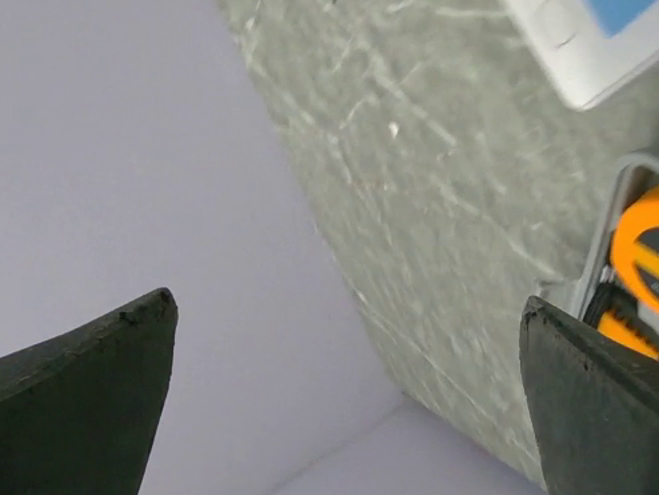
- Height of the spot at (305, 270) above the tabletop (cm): 4
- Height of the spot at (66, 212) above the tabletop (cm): 23
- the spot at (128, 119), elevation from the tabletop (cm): 13
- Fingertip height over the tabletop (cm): 15
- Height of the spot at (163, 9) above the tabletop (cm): 5
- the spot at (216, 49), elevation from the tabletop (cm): 2
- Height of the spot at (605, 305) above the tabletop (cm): 2
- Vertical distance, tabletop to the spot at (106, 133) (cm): 16
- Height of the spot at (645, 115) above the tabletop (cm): 0
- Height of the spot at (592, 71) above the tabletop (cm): 3
